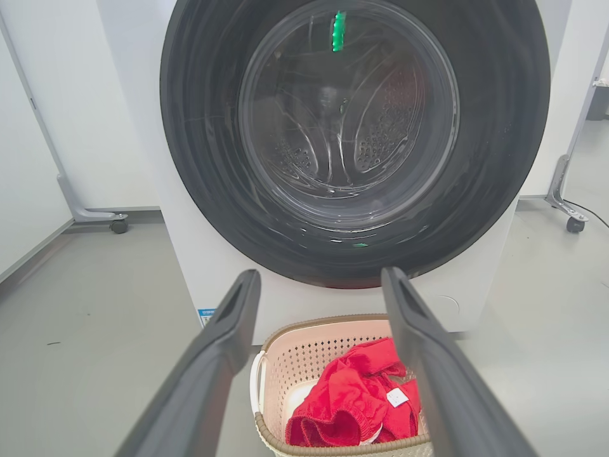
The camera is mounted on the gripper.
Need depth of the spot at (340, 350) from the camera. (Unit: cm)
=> Approx. 54.8 cm
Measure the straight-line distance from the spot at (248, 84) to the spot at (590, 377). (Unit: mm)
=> Approx. 766 mm
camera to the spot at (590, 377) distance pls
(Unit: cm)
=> Approx. 54.2 cm
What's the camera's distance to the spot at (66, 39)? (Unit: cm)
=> Approx. 84.9 cm
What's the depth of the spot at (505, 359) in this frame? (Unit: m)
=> Approx. 0.590 m
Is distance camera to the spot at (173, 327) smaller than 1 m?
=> Yes
